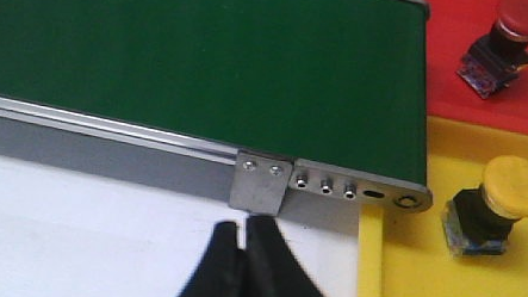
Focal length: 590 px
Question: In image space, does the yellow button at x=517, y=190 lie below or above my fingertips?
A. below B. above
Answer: B.

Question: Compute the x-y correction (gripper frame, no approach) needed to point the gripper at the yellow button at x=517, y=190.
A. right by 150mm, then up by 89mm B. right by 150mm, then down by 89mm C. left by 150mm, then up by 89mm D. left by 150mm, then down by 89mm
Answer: B.

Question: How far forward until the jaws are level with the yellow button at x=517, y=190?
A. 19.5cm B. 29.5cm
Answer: A.

